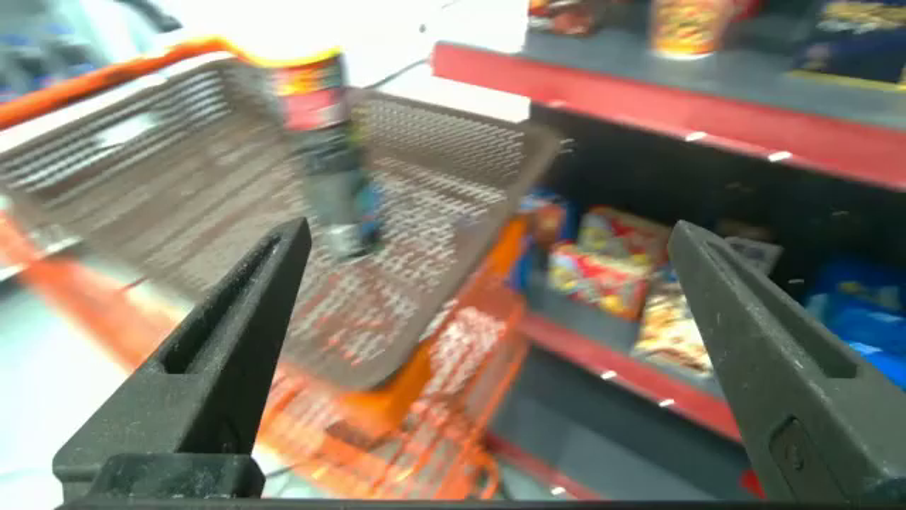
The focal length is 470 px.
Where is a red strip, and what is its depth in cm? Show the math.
Pixel: (847, 149)
Edge pixels: (666, 134), (676, 89)
Size in pixels = √((676 - 666)² + (134 - 89)²) = 46 px
Actual size ≈ 4.2 cm
Distance = focal length × actual size / size in pixels = 470 × 4.2 / 46 = 42.9 cm
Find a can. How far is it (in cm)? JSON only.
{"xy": [309, 78], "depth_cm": 33.2}
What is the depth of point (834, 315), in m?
0.605
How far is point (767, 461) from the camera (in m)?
0.088
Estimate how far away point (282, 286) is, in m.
0.107
